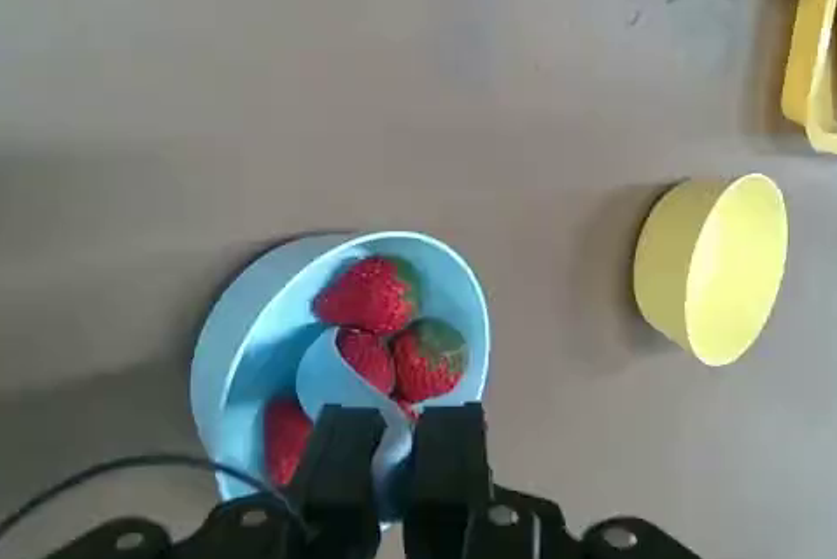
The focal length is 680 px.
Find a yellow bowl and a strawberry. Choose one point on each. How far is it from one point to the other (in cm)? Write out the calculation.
Yellow bowl: at (722, 305), depth ≈ 45.0 cm
Strawberry: at (372, 297), depth ≈ 25.2 cm
Difference across the image ≈ 21.4 cm
Depth difference = 45.0 - 25.2 = 19.8 cm
Distance = √(difference across the image² + depth difference²) = √(21.4² + 19.8²) = 29.2 cm
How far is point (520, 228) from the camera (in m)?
0.344
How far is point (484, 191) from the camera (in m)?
0.323
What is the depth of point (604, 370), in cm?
41.5
